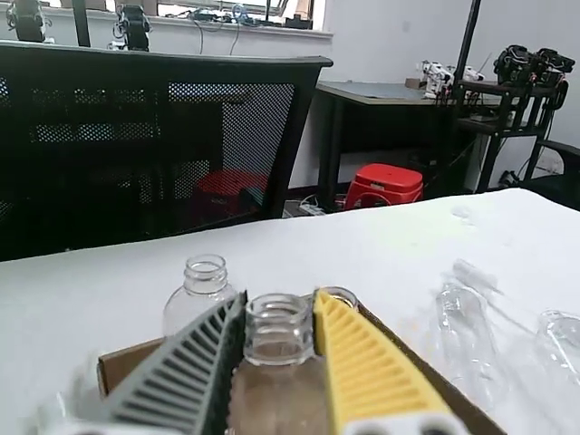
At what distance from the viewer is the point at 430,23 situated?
2.43 meters

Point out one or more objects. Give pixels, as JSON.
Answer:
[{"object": "clear uncapped bottle", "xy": [276, 330]}]

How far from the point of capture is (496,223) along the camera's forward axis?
512 millimetres

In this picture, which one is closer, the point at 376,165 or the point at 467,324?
the point at 467,324

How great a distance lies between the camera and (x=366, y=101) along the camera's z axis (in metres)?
2.03

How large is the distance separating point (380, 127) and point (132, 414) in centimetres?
236.1

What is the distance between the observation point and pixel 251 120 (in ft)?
1.66

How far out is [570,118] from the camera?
6.873ft

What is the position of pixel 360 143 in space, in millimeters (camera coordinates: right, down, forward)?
(447, -395, 2327)

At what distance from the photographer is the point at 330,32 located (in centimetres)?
224.7

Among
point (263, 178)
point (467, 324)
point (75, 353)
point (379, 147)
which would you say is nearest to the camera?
point (75, 353)

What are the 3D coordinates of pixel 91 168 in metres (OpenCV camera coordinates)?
(-0.215, -0.052, 0.470)

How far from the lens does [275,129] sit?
525mm

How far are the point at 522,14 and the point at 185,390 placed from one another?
285.9 cm

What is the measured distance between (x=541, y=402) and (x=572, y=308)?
0.15 meters

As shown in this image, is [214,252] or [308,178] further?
[308,178]

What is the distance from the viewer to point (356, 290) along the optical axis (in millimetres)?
362

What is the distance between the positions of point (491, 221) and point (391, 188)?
1.19m
